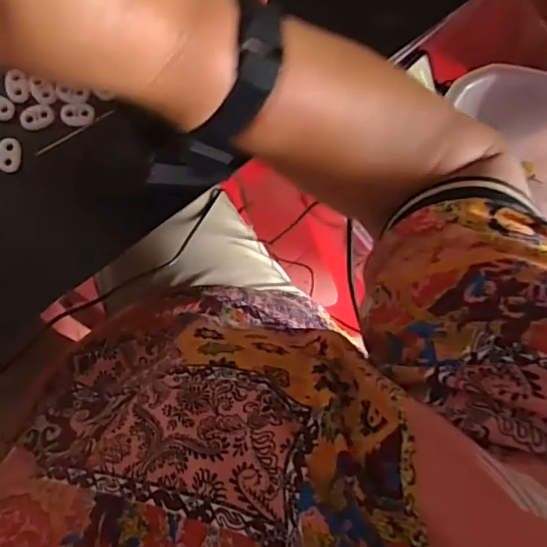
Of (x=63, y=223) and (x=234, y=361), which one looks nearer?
(x=234, y=361)

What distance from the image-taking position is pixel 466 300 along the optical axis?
0.256 meters

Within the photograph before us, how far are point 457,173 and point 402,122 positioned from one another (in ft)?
0.147

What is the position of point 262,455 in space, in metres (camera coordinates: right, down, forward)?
(-0.007, 0.081, 0.244)

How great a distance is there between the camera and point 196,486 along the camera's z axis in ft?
0.814

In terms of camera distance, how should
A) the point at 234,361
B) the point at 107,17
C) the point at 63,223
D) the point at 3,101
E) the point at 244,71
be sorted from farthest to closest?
the point at 63,223 → the point at 3,101 → the point at 234,361 → the point at 244,71 → the point at 107,17

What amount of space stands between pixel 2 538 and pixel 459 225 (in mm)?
272

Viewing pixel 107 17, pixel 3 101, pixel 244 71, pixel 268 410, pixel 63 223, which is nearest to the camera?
pixel 107 17

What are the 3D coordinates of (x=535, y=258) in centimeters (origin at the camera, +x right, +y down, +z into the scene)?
(11.1, -0.6, 26.2)

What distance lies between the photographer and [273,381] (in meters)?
0.286

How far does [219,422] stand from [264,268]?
0.305 metres

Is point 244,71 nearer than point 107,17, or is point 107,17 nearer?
point 107,17

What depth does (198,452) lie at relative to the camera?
10.14 inches

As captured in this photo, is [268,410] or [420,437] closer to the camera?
[420,437]

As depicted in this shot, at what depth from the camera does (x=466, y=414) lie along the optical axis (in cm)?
21.8

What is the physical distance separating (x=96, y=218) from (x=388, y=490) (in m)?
0.270

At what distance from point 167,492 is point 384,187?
0.186 meters

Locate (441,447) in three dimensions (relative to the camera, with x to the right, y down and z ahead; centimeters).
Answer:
(5.9, 6.3, 21.2)

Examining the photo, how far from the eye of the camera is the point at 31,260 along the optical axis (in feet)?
1.212

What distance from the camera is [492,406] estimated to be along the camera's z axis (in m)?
0.222

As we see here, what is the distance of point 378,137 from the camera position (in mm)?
278

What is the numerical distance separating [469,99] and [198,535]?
21.18 inches

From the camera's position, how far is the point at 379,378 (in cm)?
26.1
